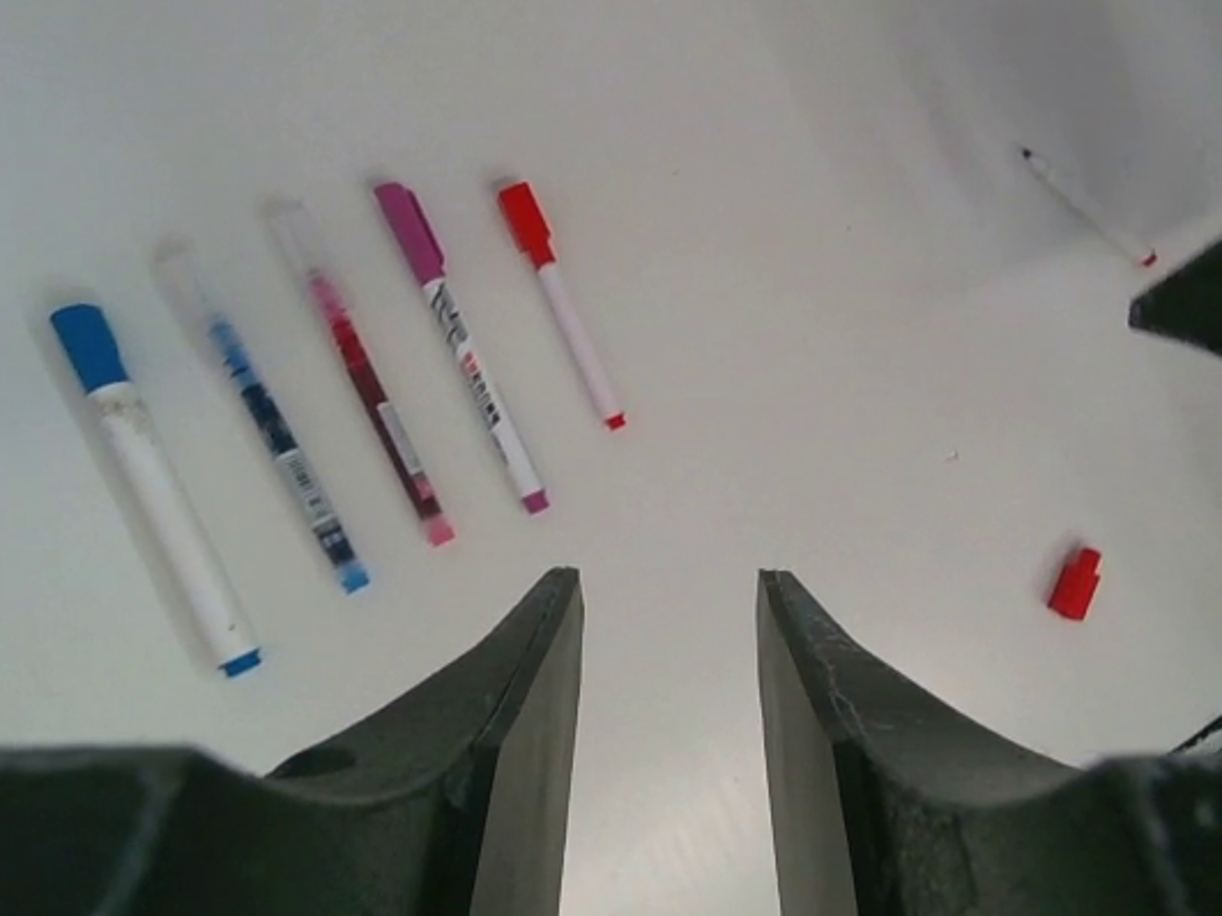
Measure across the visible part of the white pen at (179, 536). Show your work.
True size ≈ 14.6 cm
Opposite edges: (71, 304), (243, 673)
Size in pixels = √((243 - 71)² + (673 - 304)²) = 407 px
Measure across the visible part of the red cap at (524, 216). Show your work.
True size ≈ 3.5 cm
Opposite edges: (510, 185), (546, 264)
Size in pixels = √((546 - 510)² + (264 - 185)²) = 87 px
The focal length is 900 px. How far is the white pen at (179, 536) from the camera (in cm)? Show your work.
Depth = focal length × true size / size in pixels = 900 × 14.6 / 407 = 32.3 cm
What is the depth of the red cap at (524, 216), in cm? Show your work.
Depth = focal length × true size / size in pixels = 900 × 3.5 / 87 = 36.2 cm
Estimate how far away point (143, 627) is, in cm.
32.3
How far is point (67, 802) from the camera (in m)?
0.034
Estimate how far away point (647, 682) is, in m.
0.367
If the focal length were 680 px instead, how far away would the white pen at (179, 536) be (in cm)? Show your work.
Depth = focal length × true size / size in pixels = 680 × 14.6 / 407 = 24.4 cm
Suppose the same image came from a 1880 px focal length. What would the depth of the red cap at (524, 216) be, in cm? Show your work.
Depth = focal length × true size / size in pixels = 1880 × 3.5 / 87 = 75.6 cm
